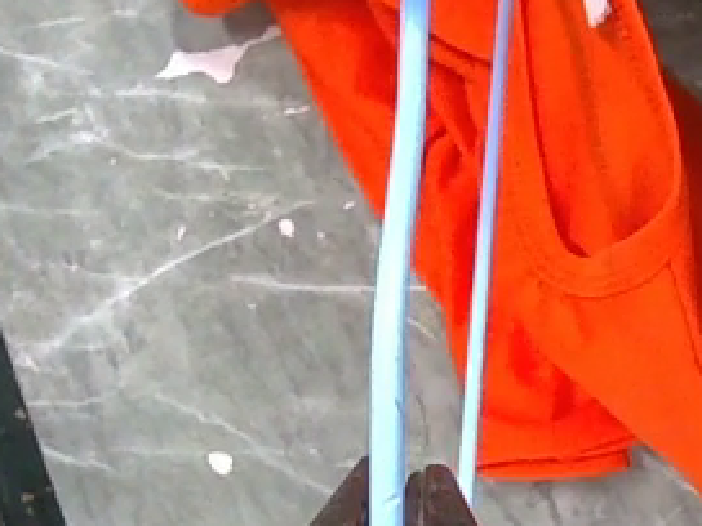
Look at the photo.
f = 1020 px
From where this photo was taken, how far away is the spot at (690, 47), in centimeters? Approx. 45.3 cm
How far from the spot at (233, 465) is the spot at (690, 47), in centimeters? Approx. 27.5 cm
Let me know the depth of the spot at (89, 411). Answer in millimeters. Approx. 452 mm
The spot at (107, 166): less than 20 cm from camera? No
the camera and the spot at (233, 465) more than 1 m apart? No
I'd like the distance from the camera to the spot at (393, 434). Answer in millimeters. Approx. 110 mm
